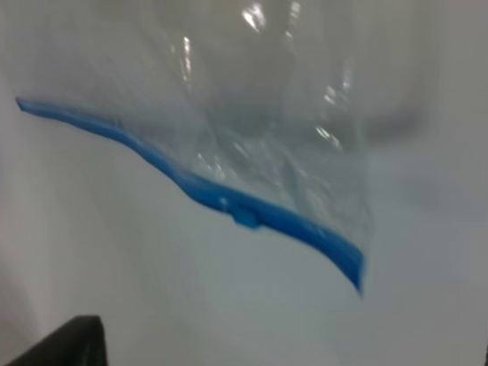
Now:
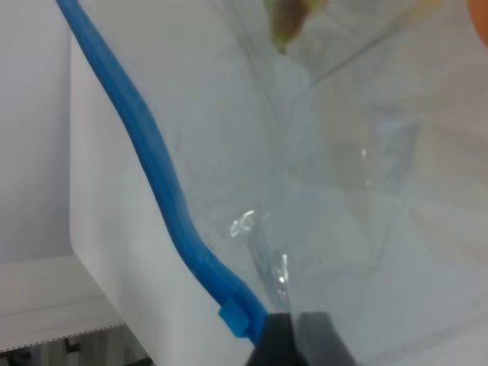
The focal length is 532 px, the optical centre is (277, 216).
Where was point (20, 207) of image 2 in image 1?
out of view
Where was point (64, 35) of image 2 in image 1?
out of view
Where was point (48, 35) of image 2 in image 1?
out of view
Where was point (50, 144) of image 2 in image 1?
out of view
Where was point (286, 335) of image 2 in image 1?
on the gripper
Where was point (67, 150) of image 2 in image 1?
out of view
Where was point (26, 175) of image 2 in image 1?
out of view
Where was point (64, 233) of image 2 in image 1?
out of view
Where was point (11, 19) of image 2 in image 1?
out of view
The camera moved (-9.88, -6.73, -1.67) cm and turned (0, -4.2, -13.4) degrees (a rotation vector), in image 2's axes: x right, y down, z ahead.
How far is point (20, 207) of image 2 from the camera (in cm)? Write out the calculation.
Match in image 1: out of view, so can't triangulate
Estimated depth ≈ 64.2 cm
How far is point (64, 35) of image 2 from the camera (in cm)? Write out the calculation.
Match in image 1: out of view, so can't triangulate
Estimated depth ≈ 58.5 cm
